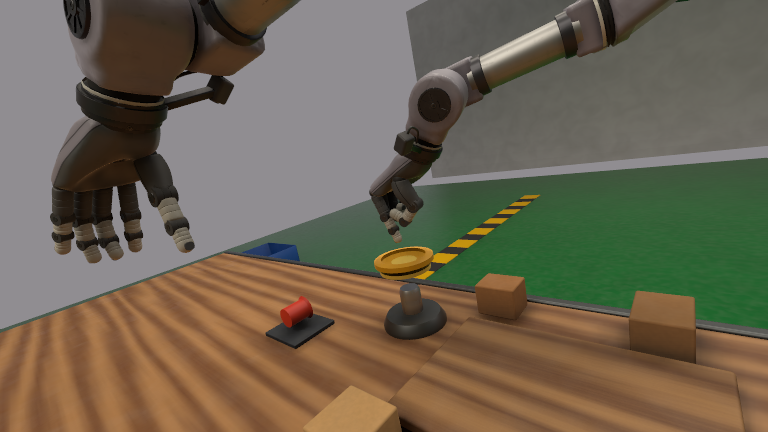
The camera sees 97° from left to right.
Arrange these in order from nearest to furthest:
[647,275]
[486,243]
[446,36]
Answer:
[647,275], [486,243], [446,36]

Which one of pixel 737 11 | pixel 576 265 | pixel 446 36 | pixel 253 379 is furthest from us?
pixel 446 36

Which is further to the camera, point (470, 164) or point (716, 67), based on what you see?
point (470, 164)

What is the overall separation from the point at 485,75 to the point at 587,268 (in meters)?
2.349

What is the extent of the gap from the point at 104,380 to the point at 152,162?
0.495m

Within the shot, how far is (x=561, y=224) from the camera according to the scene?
133.39 inches

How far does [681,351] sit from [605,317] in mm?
118

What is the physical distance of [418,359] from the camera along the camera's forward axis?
48.6 centimetres

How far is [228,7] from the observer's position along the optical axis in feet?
0.887

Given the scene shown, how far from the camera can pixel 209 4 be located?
0.272 meters

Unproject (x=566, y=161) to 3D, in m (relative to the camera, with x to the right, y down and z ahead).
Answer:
(3.774, -1.127, 7.005)

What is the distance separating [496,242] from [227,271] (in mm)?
2643

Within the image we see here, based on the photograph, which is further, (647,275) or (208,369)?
(647,275)

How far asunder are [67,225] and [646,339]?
646 millimetres

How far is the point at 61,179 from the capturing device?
0.310 metres

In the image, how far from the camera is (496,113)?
7659mm

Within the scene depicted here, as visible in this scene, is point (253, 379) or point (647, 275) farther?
point (647, 275)

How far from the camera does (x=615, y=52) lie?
19.755 ft

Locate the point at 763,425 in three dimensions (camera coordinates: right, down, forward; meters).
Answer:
(0.339, 0.187, 0.303)

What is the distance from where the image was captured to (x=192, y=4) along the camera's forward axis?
0.969 feet

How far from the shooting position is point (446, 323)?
1.852 ft

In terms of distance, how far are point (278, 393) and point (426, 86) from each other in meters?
0.461

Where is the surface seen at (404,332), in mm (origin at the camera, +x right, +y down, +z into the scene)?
(33, 186, 542)
